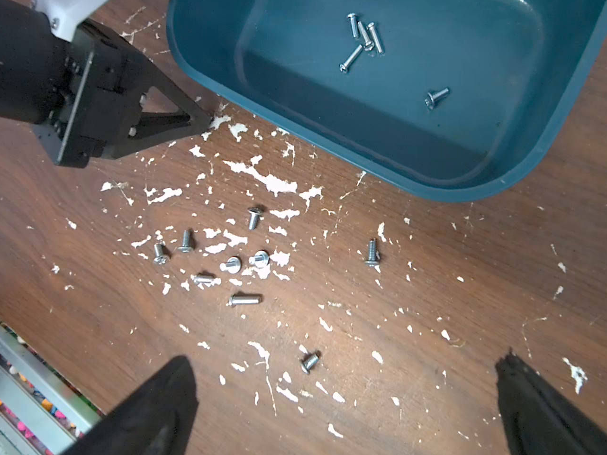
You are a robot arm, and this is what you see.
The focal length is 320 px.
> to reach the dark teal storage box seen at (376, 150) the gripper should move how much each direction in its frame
Reaching the dark teal storage box seen at (376, 150) means the fingers travel 2.4cm to the right, 1.2cm up and 15.8cm forward.
